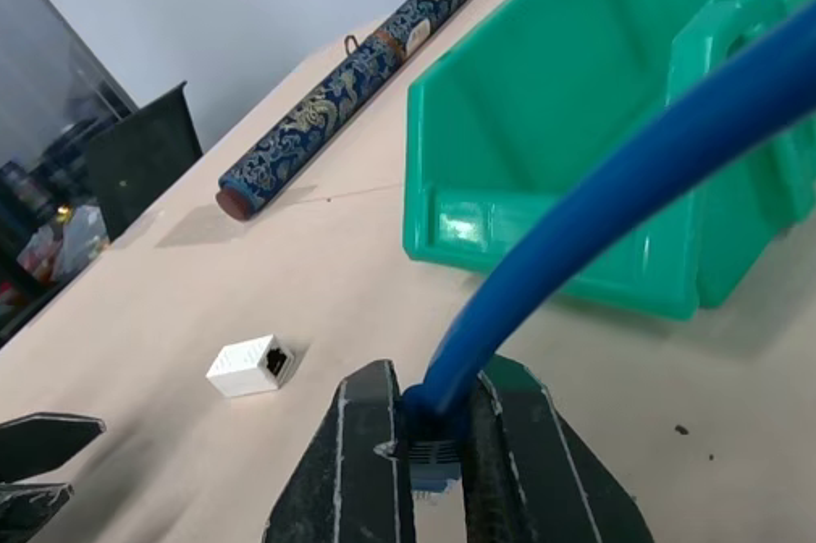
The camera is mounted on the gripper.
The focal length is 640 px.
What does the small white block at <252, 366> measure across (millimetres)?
22 millimetres
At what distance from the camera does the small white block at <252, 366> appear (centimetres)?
26.4 centimetres
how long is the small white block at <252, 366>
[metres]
0.038 metres
